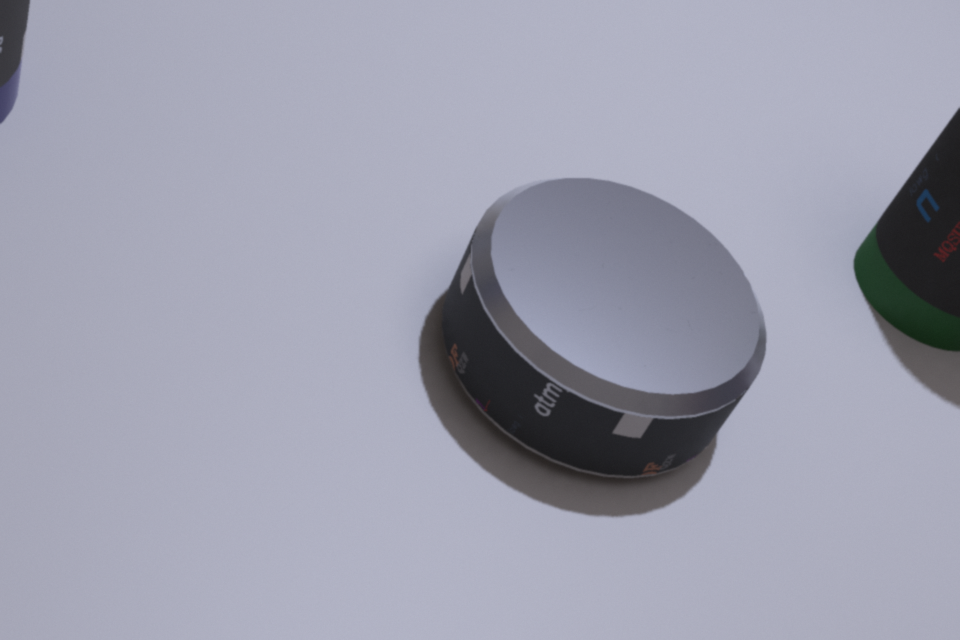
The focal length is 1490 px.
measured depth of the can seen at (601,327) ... 15 inches
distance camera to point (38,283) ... 15 inches
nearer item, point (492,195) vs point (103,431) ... point (103,431)
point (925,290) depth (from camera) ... 18 inches
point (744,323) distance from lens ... 16 inches
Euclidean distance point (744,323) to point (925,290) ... 4 inches
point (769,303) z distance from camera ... 18 inches
